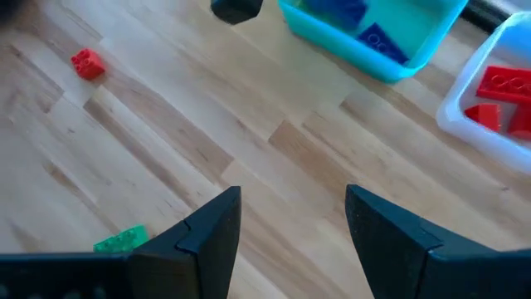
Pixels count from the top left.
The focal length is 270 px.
In a NumPy image array indexed as img[row, col] with row 0 at the top, is the row index of the blue block at (373, 36) larger than that of the green block at (133, 237)?
no
Imagine showing someone this image flipped left-to-right; which object would they see farther left, the blue block at (373, 36) or the green block at (133, 237)?
the blue block
If I tell you to grab whichever is farther left in the image, which do you take, the blue block at (373, 36) or the green block at (133, 237)?
the green block
If the camera pans steadily, which direction, left or right, makes the teal bin at (416, 21) drop out of view soonest?
left
